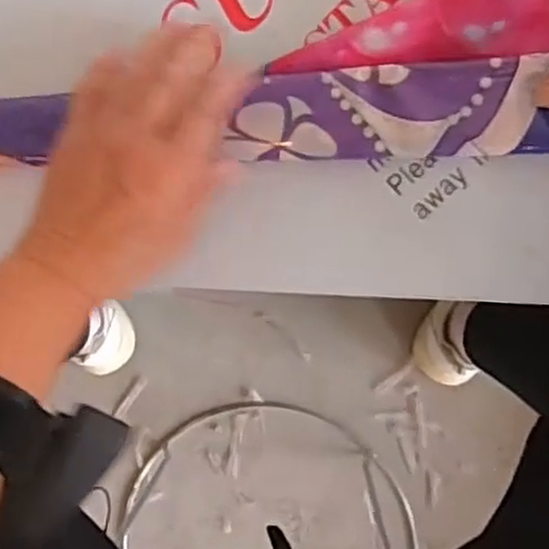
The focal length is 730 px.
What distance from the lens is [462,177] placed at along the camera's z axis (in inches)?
16.60

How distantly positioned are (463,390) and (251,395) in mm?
242

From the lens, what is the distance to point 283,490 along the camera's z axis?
88.9cm

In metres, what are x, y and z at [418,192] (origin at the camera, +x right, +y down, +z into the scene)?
(0.081, -0.046, 0.423)

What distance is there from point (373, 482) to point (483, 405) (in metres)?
0.159

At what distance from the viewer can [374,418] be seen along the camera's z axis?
0.881 metres

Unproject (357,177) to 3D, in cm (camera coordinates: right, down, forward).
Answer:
(4.8, -5.6, 42.7)

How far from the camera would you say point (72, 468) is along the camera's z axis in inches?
13.55

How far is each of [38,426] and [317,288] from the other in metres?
0.188

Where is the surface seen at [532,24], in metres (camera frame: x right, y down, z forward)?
(0.137, -0.134, 0.401)

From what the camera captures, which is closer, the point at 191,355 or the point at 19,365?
the point at 19,365

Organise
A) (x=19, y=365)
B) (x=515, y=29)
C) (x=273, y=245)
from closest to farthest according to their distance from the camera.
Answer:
(x=19, y=365) < (x=515, y=29) < (x=273, y=245)

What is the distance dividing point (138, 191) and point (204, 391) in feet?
1.896

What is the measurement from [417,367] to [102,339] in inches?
14.39

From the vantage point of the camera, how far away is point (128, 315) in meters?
0.860

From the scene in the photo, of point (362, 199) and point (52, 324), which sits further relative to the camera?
point (362, 199)

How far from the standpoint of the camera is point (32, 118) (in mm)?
425

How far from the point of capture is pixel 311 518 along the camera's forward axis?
89.2 centimetres

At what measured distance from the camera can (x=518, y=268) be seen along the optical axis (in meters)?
0.419

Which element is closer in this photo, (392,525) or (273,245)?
(273,245)

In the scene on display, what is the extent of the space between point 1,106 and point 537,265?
12.70 inches

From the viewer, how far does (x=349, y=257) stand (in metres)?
0.441

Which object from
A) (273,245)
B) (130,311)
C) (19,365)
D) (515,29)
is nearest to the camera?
(19,365)
